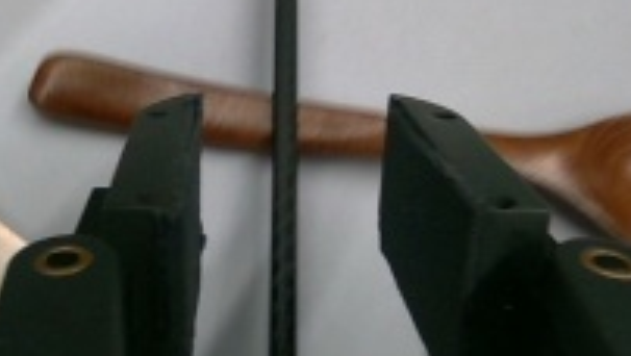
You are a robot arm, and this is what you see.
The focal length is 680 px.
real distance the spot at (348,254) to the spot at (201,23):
3 in
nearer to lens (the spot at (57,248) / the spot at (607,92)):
the spot at (57,248)
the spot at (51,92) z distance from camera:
6 in
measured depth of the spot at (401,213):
4 in
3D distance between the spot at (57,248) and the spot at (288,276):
3 in
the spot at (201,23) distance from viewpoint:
7 in
